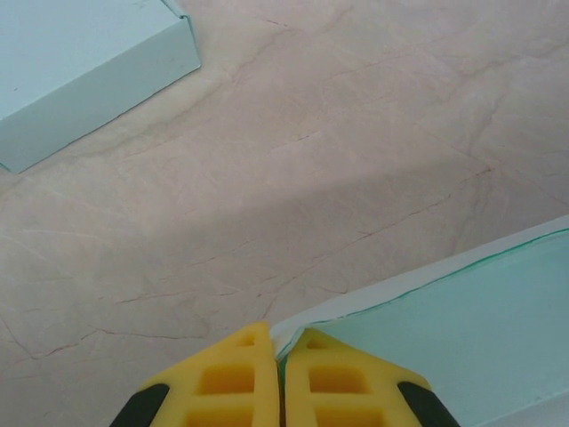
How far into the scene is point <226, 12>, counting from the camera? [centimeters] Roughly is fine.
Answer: Around 29 centimeters.
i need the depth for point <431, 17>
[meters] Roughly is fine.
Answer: Around 0.29 meters.
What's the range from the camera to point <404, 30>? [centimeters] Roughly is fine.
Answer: Around 28 centimeters.
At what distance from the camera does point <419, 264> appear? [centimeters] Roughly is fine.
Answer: Around 21 centimeters.
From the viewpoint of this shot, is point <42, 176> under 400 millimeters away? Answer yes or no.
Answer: Yes.
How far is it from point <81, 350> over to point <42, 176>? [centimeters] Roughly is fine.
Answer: Around 12 centimeters.
